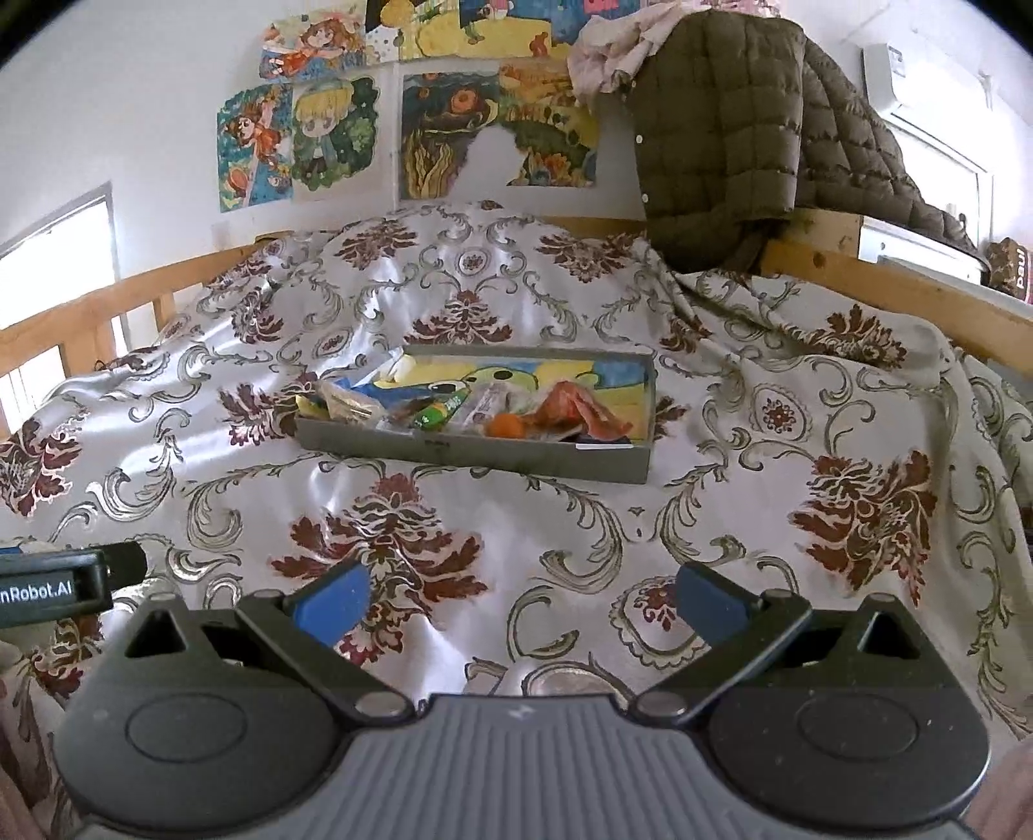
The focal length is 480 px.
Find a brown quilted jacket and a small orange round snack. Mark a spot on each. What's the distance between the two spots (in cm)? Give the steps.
Brown quilted jacket: pixel (751, 126), depth ≈ 63.5 cm
Small orange round snack: pixel (511, 427), depth ≈ 42.7 cm
Gap in the image plane ≈ 68.6 cm
Depth gap = 63.5 - 42.7 = 20.8 cm
Total distance = sqrt(gap in the image plane^2 + depth gap^2) = sqrt(68.6^2 + 20.8^2) = 71.7 cm
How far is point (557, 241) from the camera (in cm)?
83.7
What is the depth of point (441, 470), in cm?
41.6
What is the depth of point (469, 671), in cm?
24.0
